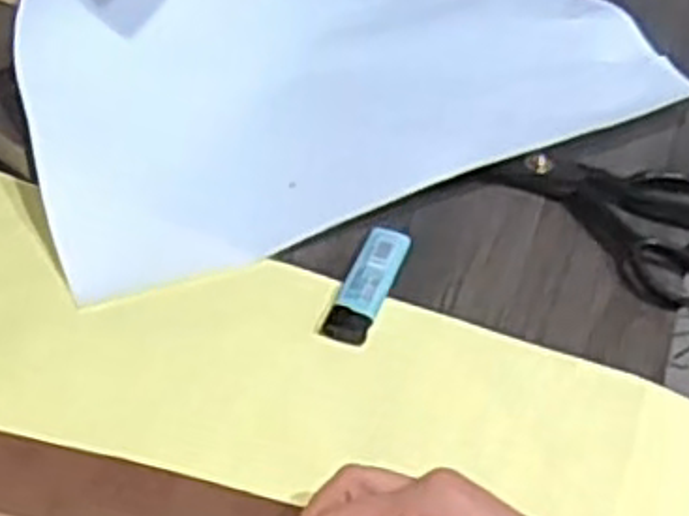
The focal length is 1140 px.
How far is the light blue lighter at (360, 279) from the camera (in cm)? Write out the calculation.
Edge pixels: (396, 230), (337, 342)
Physical size ~ 6.5 cm
Size in pixels = sqrt((396 - 337)**2 + (342 - 230)**2) = 127 px
Depth = focal length * physical size / size in pixels = 1140 * 6.5 / 127 = 58.3 cm
